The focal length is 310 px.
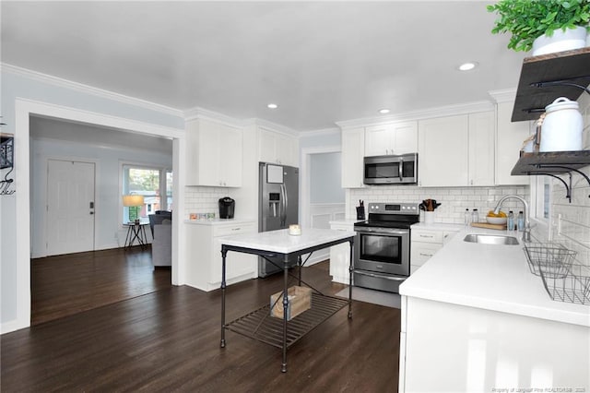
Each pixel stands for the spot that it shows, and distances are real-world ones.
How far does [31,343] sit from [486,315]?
330 centimetres

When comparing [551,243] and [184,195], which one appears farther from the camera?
[184,195]

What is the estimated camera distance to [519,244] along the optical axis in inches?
88.4

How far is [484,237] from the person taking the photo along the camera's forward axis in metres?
2.75

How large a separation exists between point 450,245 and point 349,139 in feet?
9.25

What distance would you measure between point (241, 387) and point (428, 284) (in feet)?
4.91

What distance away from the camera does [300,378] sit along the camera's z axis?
82.9 inches

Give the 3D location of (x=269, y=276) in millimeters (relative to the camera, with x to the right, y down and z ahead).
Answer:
(-392, 1232, 4785)

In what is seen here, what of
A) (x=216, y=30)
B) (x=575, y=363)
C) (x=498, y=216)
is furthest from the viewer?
(x=498, y=216)

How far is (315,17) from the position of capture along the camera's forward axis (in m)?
2.00

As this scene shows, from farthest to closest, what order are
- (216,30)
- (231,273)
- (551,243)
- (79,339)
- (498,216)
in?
(231,273)
(498,216)
(79,339)
(216,30)
(551,243)

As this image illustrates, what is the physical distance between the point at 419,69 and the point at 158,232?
4583 mm

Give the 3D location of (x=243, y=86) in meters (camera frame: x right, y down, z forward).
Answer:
(-0.54, -1.15, 3.24)

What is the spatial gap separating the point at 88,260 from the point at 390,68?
241 inches

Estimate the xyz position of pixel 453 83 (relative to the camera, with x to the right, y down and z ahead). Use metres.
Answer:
(1.59, -1.14, 3.12)

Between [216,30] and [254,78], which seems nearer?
[216,30]

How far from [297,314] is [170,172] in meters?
6.97

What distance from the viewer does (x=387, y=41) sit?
229 centimetres

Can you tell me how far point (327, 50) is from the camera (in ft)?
7.98

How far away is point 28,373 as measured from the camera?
2145 mm

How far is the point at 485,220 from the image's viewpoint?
3916 millimetres

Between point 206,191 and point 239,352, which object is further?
point 206,191

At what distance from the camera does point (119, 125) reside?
355 cm
